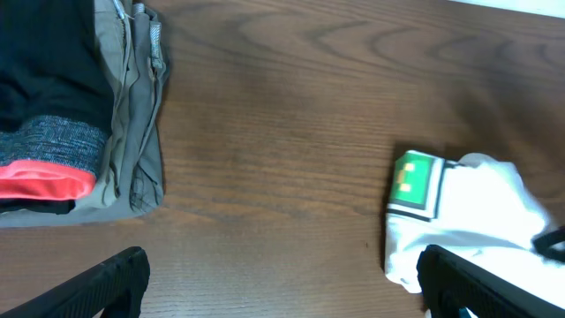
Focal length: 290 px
Operator: If this image were displayed normally, would the part of the cloth at 487,223 show up on the left or right half? Answer in JSON.
Robot: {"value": "right"}
Operator: As the camera sees it, are both 'the gripper isn't left of the red strip at 40,180' and 'the red strip at 40,180 isn't right of the gripper' true? Answer in JSON.
Robot: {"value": "yes"}
